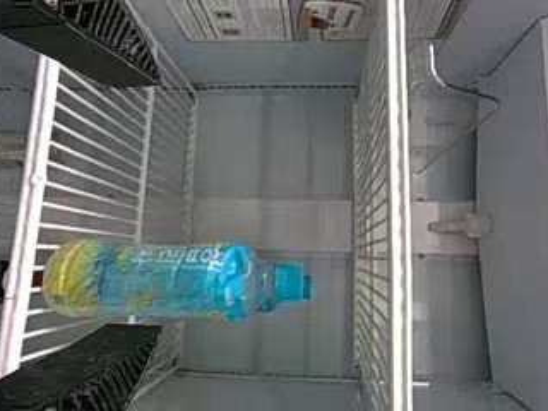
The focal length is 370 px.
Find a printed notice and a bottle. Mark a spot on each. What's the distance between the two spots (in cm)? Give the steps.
Printed notice: pixel (214, 21), depth ≈ 45.5 cm
Bottle: pixel (201, 279), depth ≈ 28.3 cm
Offset across the image ≈ 28.4 cm
Depth offset = 45.5 − 28.3 = 17.2 cm
Distance = √(offset across the image² + depth offset²) = √(28.4² + 17.2²) = 33.2 cm
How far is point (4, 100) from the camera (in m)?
0.63
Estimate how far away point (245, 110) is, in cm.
65.0
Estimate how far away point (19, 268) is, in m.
0.28
